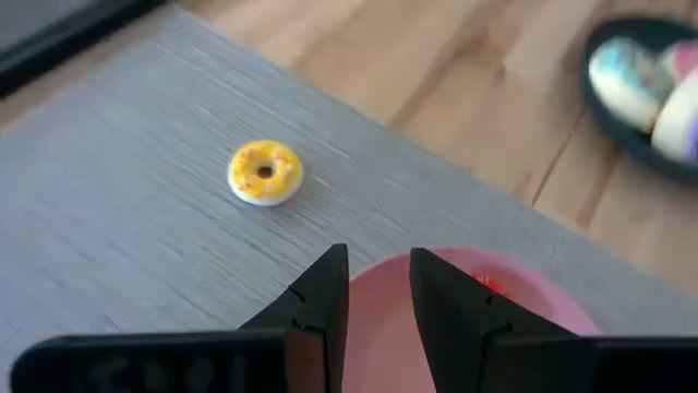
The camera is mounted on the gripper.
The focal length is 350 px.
If the camera were level and pointing due north, would the white iced donut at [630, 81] be toward the east or west?
=> east
If x were measured leftward from the right edge, which of the white iced donut and the image centre would have the higher x, the centre or the object?
=> the centre
